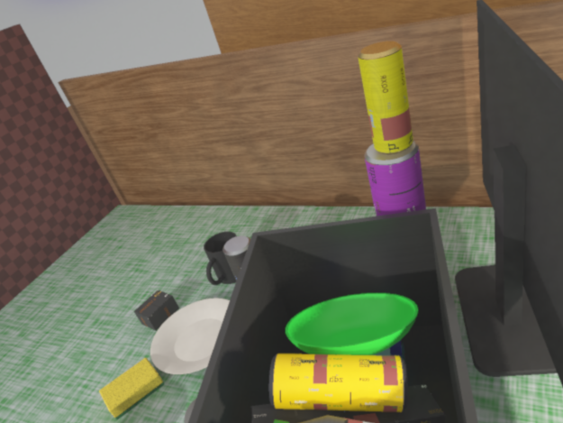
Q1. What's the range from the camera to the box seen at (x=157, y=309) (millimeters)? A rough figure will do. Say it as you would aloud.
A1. eight hundred ninety millimetres

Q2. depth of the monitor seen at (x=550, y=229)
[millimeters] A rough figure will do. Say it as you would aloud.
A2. four hundred sixty-three millimetres

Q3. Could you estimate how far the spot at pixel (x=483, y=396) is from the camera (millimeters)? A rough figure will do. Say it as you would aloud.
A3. six hundred millimetres

